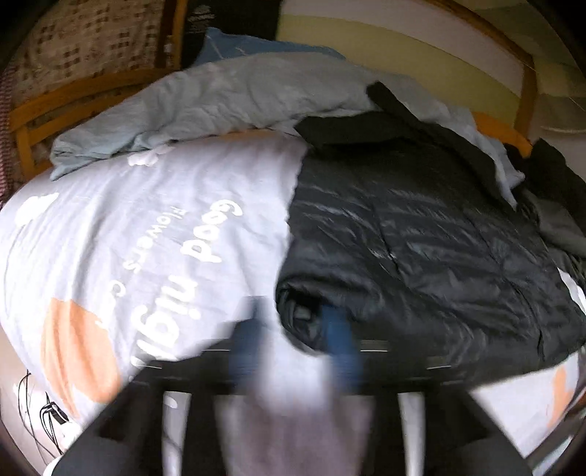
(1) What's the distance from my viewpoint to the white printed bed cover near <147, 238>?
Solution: Roughly 18.5 cm
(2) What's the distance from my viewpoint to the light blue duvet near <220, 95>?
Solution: Roughly 51.2 cm
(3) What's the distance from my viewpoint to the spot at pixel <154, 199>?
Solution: Roughly 24.0 cm
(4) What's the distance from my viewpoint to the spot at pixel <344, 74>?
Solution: Roughly 56.5 cm
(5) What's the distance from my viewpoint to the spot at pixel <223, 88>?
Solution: Roughly 52.0 cm
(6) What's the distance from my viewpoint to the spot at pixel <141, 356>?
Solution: Roughly 10.8 cm
